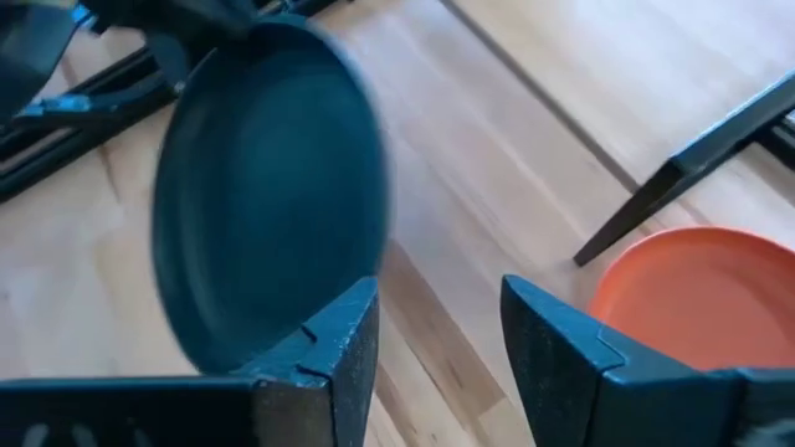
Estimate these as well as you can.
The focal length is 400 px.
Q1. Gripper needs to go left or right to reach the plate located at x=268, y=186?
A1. For the plate located at x=268, y=186, it's left.

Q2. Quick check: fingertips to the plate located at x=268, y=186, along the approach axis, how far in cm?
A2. The plate located at x=268, y=186 is 12.4 cm ahead.

